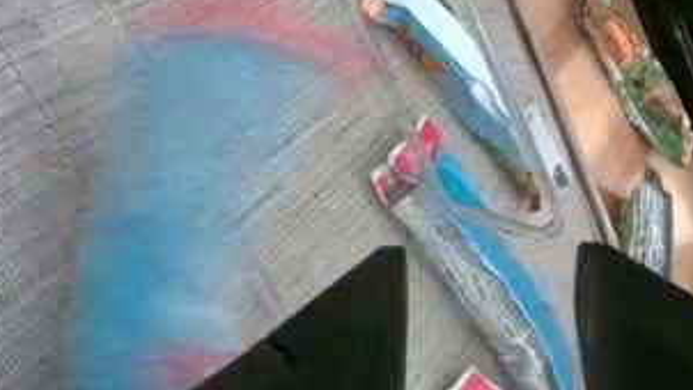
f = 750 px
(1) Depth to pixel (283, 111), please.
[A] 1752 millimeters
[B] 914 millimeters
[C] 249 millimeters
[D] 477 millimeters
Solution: [C]
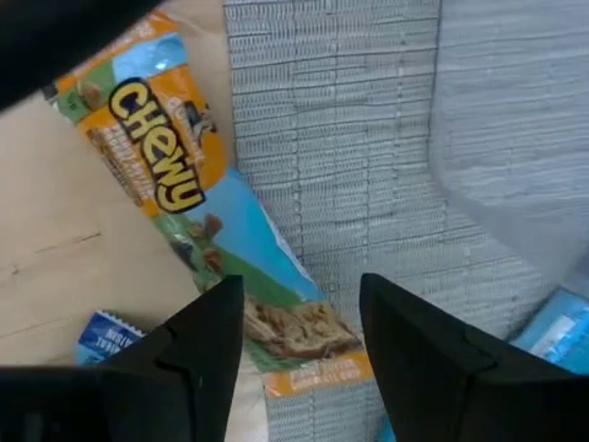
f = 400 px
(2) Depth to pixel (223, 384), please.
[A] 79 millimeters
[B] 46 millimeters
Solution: [A]
